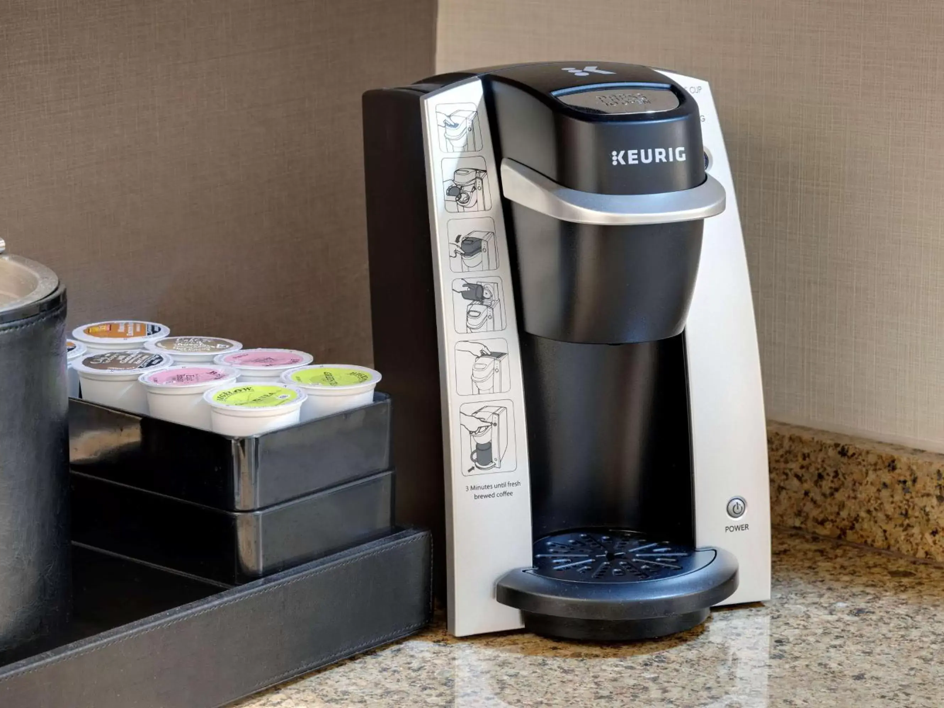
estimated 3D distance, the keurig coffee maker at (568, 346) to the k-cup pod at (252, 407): 18.9 cm
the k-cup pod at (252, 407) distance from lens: 103.9 cm
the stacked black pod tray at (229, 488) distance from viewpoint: 103.7 cm
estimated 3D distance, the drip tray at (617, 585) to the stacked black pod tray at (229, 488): 20.9 cm
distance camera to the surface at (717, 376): 112.6 cm
